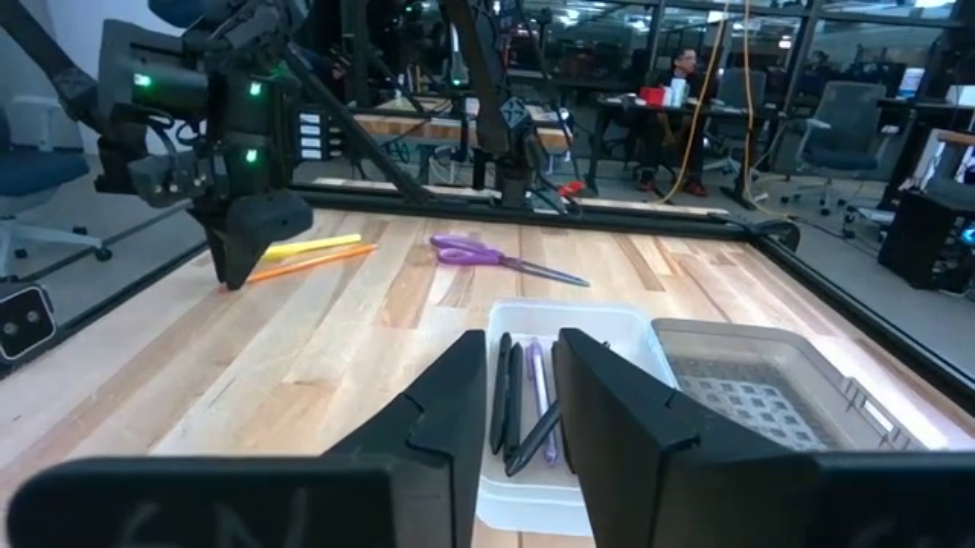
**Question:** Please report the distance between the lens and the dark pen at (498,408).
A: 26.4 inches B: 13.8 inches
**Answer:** B

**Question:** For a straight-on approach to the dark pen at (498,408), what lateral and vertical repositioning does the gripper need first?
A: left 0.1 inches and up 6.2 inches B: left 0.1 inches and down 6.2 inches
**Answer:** B

